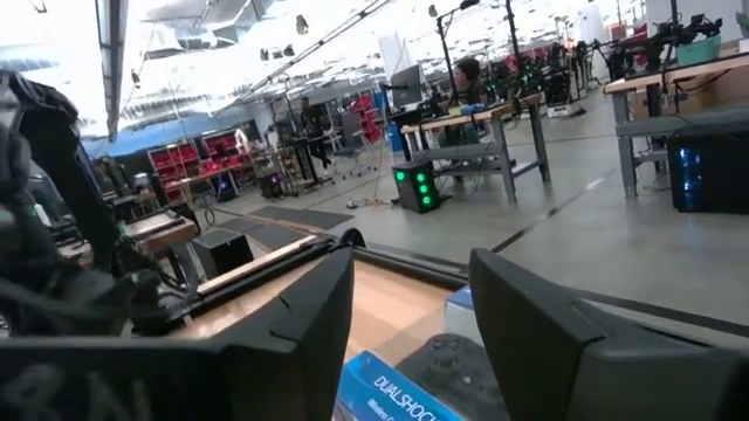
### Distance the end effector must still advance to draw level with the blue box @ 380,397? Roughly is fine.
0.12m ahead.

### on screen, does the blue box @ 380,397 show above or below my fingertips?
The blue box @ 380,397 appears below the fingertips in the frame.

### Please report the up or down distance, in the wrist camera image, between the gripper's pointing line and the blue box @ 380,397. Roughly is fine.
Target offset 0.18m down.

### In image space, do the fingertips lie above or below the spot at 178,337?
In the picture, the fingertips are above the spot at 178,337.

